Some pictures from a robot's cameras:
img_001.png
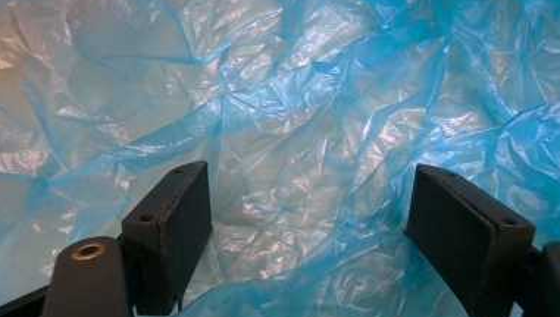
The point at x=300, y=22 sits 15.8 centimetres from the camera.
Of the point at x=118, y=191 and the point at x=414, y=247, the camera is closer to the point at x=414, y=247.
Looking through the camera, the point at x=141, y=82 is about 14.8 centimetres away.
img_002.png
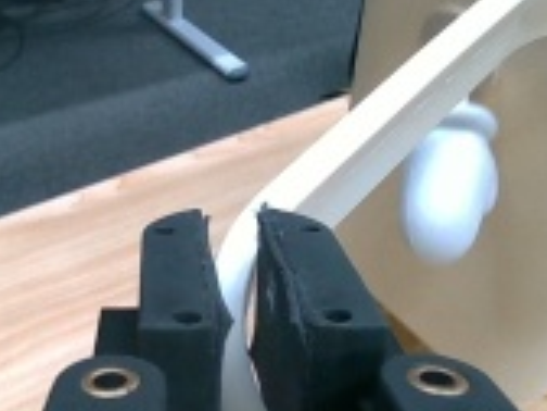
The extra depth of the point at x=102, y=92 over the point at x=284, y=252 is 170.8 centimetres.
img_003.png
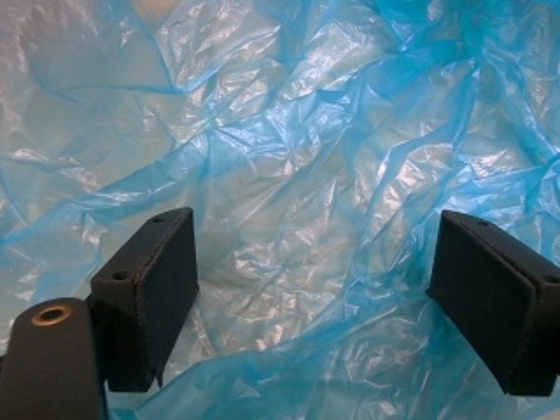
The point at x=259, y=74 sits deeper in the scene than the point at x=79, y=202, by 2.8 centimetres.
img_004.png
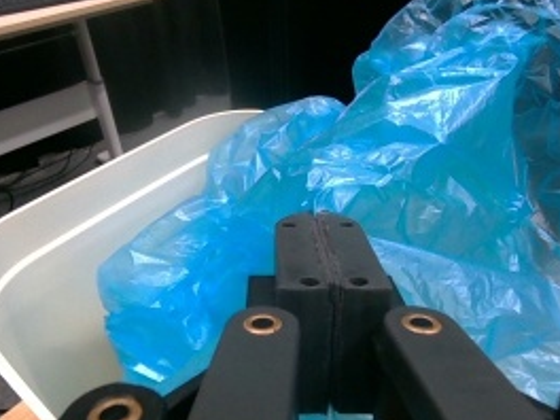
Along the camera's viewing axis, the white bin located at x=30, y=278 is 18.7 centimetres out.
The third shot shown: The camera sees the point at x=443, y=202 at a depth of 11.9 centimetres.
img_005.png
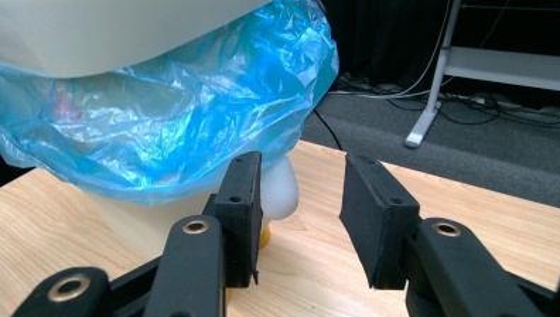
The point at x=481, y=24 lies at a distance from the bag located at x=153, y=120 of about 192.7 centimetres.
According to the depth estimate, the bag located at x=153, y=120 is 13.7 centimetres from the camera.
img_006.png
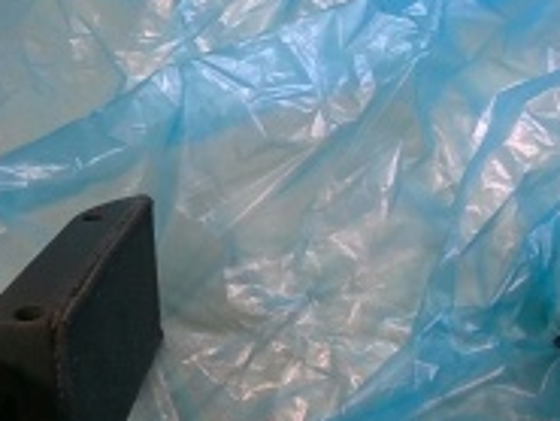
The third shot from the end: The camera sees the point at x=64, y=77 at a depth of 183.0 centimetres.
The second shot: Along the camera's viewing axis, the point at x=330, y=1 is 237.6 centimetres out.
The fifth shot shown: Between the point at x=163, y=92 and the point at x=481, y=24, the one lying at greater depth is the point at x=481, y=24.
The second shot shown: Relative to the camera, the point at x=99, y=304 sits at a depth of 44.5 centimetres.
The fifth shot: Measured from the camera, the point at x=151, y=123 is 13.7 centimetres away.
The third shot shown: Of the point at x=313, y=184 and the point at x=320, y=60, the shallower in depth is the point at x=313, y=184.
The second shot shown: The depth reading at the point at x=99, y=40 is 201.5 centimetres.
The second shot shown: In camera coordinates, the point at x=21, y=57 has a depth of 190.5 centimetres.
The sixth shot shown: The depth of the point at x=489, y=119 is 12.3 centimetres.
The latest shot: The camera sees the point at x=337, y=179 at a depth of 12.1 centimetres.
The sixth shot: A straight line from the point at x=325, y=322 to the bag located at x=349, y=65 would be 5.2 centimetres long.
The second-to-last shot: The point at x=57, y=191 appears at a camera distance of 50.1 centimetres.
